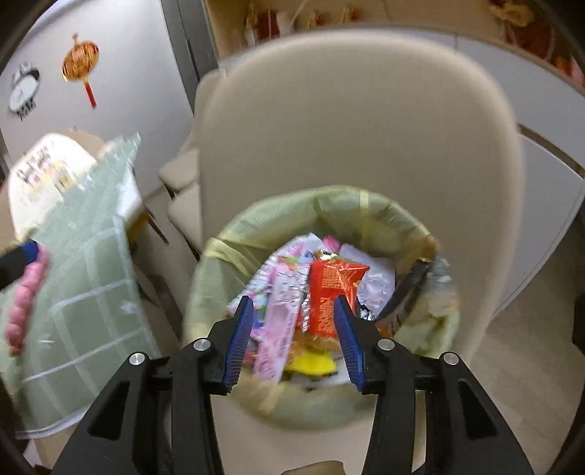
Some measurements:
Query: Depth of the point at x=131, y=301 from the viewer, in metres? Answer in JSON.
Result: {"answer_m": 0.17}
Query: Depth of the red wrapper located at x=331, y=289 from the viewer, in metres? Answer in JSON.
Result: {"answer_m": 0.18}
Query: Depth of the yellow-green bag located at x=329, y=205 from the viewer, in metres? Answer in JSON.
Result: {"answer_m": 0.22}
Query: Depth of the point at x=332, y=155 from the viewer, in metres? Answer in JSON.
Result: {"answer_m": 0.21}
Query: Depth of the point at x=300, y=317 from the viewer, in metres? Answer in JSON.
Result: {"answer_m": 0.17}
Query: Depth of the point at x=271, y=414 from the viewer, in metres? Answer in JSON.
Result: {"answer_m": 0.10}
